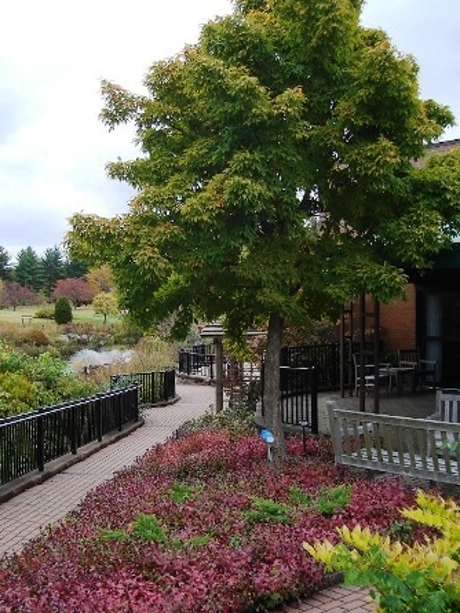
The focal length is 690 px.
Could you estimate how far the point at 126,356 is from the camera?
27475 mm

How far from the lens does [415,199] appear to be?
28.2 feet

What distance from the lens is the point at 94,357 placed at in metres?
29.7

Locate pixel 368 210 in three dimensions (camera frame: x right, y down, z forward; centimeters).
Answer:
(175, -122, 888)

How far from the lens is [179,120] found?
29.8 feet

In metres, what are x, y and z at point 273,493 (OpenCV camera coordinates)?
(0.45, 1.95, 7.20)

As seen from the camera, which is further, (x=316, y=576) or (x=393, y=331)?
(x=393, y=331)

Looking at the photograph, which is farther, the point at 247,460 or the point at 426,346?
the point at 426,346

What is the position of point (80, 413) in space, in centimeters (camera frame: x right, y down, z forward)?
(-265, 191, 1215)

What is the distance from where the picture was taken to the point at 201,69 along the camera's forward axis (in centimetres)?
764

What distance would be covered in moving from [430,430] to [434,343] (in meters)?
9.79

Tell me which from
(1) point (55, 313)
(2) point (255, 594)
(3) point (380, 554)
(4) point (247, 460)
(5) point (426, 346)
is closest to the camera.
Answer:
(3) point (380, 554)

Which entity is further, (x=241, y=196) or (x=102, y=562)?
(x=241, y=196)

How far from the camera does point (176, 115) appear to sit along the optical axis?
29.7ft

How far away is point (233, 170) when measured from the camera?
301 inches

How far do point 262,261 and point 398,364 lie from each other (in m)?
8.60

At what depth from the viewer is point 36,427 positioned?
10.1 metres

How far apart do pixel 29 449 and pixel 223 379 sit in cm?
588

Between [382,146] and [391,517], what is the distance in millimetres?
4007

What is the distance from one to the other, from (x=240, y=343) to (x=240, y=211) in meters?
3.42

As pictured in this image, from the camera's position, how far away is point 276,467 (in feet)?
27.7

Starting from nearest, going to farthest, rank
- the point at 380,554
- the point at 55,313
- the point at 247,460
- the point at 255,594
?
the point at 380,554, the point at 255,594, the point at 247,460, the point at 55,313

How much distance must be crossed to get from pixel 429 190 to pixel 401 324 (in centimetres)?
915
